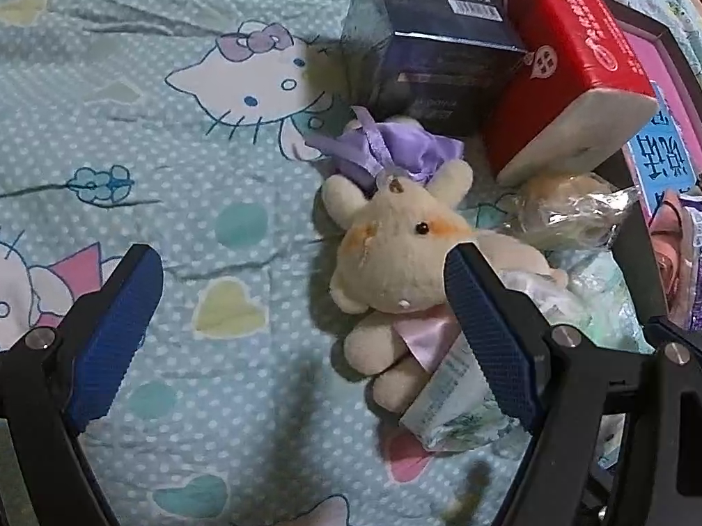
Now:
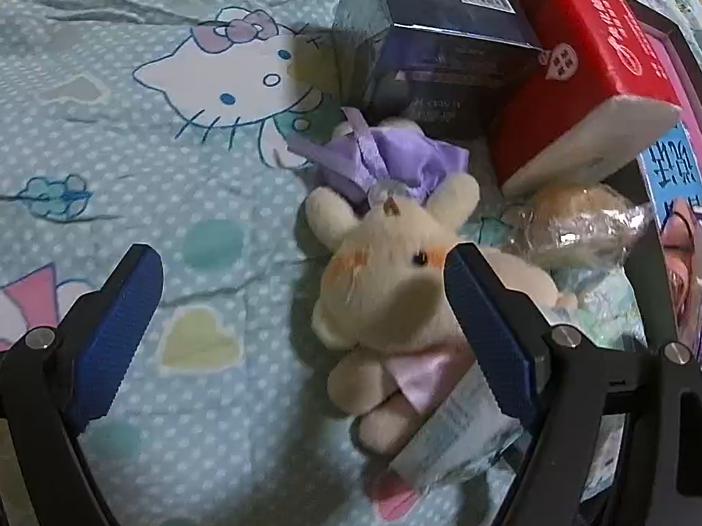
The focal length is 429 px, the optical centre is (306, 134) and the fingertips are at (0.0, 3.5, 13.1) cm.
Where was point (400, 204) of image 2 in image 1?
[403, 184]
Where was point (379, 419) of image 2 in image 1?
[391, 379]
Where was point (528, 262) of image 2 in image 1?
[521, 241]
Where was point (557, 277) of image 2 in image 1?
[550, 257]
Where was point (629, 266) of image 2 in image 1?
[616, 246]
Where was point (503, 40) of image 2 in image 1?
[492, 45]
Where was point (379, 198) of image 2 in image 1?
[385, 180]
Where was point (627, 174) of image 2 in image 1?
[613, 164]
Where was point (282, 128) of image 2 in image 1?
[299, 126]
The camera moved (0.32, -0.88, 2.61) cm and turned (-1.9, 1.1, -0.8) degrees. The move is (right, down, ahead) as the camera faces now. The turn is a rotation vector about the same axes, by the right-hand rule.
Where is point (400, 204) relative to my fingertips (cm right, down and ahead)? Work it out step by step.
Same point in image 1: (403, 184)
Lens distortion: small
Corrected for the turn = (403, 184) rotated by (1.9, -1.1, 0.8) degrees = (393, 171)
Parallax in y = 171 - 204 = -33 px
Pixels from centre = 171 - 134 = 37 px
Depth = (focal length * move down - pixels from centre * move ahead) / parallax = (429 * (-0.88) - 37 * 2.61) / (-33) = (-377.52 - 96.57) / (-33) = -474.09 / (-33) = 14.4 cm
Right of the camera = (x - centre x) * depth / focal length = (400 - 306) * 14.4 / 429 = 3.2 cm
Down from the camera = (y - centre y) * depth / focal length = (204 - 134) * 14.4 / 429 = 2.3 cm
From the fingertips = (right, down, depth) - fingertips = (3.2, 2.3, 14.4) - (0.0, 3.5, 13.1) = (3.2, -1.2, 1.3) cm
Between the fingers? no
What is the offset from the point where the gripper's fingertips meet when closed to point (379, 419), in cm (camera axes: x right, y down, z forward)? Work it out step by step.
Same point in image 1: (391, 379)
Lens distortion: too large to triangulate
Estimated depth ≈ 12.8 cm
Right of the camera ≈ 2.6 cm
Down from the camera ≈ 10.2 cm
From the fingertips = (right, down, depth) - fingertips = (2.6, 10.2, 12.8) - (0.0, 3.5, 13.1) = (2.6, 6.7, -0.3) cm
Between the fingers? no
